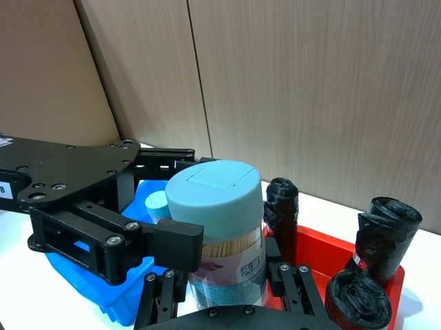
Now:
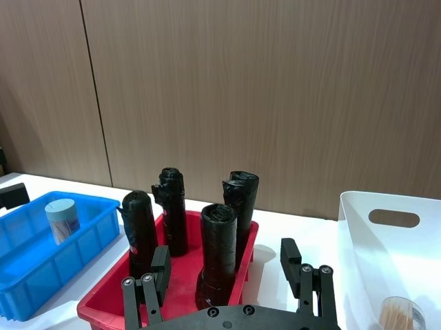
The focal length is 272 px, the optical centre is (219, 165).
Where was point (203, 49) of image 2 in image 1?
out of view
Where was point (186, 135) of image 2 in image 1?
[302, 116]
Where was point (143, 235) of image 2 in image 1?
hidden
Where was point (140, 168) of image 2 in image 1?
[243, 147]
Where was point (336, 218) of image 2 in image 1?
out of view
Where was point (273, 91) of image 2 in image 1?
out of view
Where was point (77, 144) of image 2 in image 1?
[178, 116]
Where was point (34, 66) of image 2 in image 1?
[135, 31]
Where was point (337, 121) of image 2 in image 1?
out of view
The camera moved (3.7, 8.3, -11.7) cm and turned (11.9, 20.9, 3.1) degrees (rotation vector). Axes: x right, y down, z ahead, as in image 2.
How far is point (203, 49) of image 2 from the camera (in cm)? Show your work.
Same point in image 1: out of view, so can't triangulate
Estimated depth ≈ 55.4 cm
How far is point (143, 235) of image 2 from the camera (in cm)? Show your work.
Same point in image 1: hidden, so can't triangulate
Estimated depth ≈ 35.8 cm
